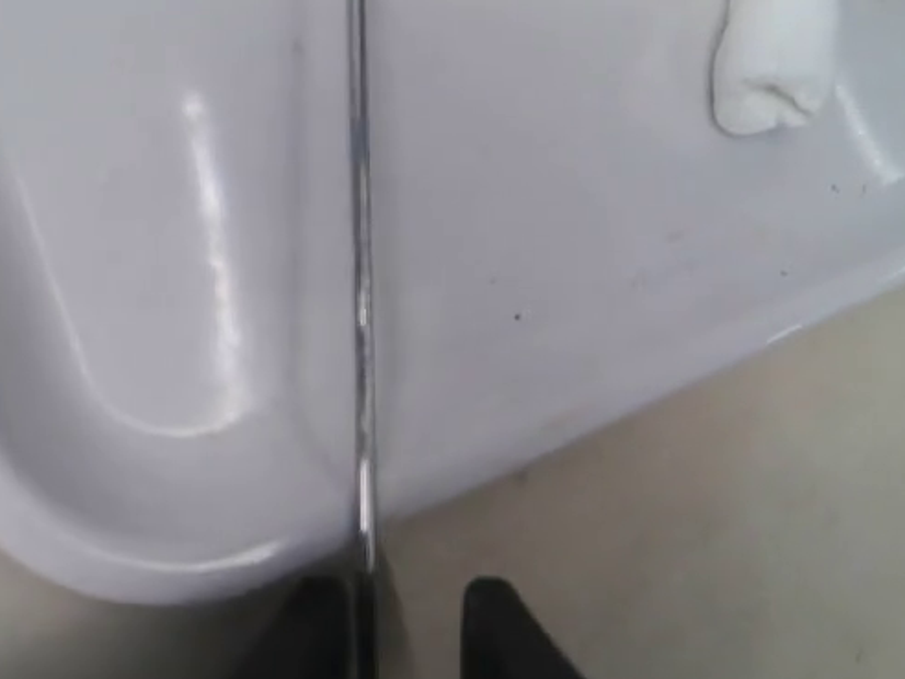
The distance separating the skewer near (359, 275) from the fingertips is 5.1 centimeters.
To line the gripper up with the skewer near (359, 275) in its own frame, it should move 0.7 centimeters left and 4.4 centimeters up.
